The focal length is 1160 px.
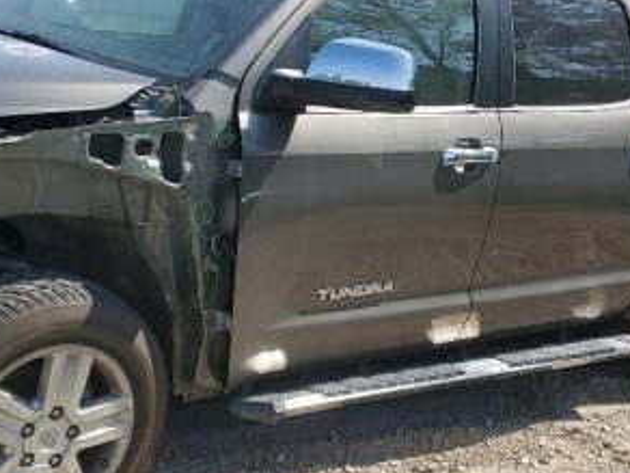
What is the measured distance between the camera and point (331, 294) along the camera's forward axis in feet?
12.9

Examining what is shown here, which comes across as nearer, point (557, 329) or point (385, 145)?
point (385, 145)

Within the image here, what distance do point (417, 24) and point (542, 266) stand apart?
3.80 feet

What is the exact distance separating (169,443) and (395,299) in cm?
100

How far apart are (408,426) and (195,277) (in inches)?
64.2

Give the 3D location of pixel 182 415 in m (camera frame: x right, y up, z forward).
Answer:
(-0.53, -0.71, 4.56)

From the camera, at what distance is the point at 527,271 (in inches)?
185

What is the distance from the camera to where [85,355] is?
3.35 m

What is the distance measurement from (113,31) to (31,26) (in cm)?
36

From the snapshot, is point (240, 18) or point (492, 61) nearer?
point (240, 18)

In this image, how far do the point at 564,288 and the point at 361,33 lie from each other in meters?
1.53

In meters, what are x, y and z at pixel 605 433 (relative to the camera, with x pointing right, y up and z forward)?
(1.28, -0.87, 5.18)

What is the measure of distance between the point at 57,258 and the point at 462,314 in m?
1.65

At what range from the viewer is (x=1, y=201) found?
10.6ft

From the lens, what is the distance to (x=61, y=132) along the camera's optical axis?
10.6 ft

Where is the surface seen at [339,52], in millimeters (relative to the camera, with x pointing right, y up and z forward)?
(74, 562, 3568)

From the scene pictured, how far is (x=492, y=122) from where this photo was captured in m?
4.39

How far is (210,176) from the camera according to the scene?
140 inches

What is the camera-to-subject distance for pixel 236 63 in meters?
3.64

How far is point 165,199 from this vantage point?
11.4 feet

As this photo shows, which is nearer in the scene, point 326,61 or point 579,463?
point 326,61
